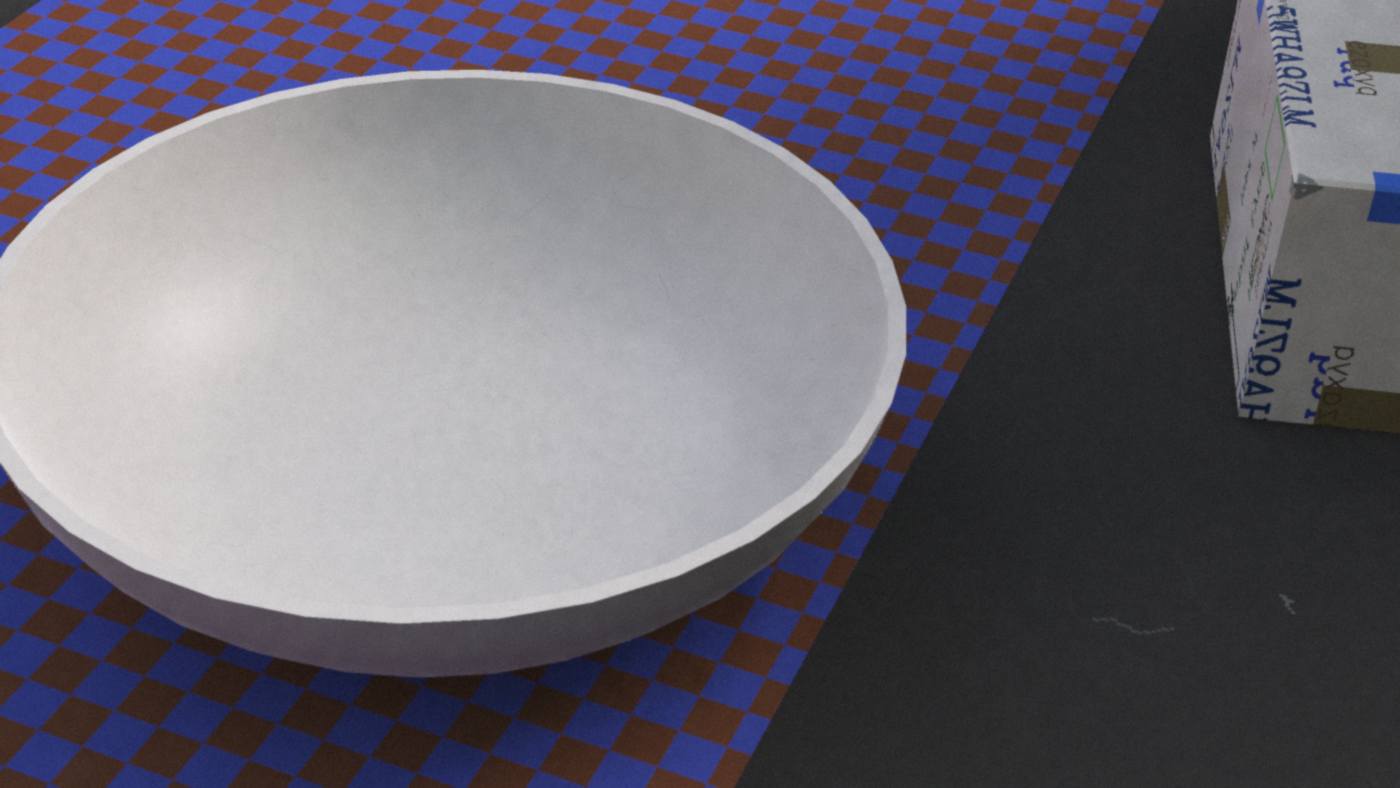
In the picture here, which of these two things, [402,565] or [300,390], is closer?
[402,565]

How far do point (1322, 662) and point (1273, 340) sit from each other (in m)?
0.067

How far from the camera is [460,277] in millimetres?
416

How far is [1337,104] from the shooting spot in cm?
39.1

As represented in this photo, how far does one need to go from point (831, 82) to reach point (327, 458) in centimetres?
17.7

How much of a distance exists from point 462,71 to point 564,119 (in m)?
0.022

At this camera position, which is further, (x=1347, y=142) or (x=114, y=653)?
(x=1347, y=142)

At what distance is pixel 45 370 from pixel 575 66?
0.179 meters

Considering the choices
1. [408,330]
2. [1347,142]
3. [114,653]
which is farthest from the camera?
[408,330]

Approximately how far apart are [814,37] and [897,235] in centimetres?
8.7

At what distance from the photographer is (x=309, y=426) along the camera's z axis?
1.272ft

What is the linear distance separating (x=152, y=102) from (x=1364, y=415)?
0.899ft

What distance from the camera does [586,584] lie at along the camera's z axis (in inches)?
14.03

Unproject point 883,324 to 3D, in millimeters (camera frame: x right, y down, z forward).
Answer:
(31, -12, 358)

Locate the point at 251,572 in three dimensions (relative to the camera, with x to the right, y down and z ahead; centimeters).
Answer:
(-7.5, 3.0, 35.6)

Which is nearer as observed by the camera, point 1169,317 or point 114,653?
point 114,653

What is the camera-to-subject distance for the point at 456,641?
0.985 feet

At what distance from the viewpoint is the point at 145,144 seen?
0.392m

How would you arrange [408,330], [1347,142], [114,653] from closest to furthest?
[114,653] → [1347,142] → [408,330]

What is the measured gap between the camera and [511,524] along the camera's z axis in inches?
14.49

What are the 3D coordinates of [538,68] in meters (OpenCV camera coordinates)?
(-0.038, -0.077, 0.502)

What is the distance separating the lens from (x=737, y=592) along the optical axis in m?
0.362

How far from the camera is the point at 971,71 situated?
506 mm
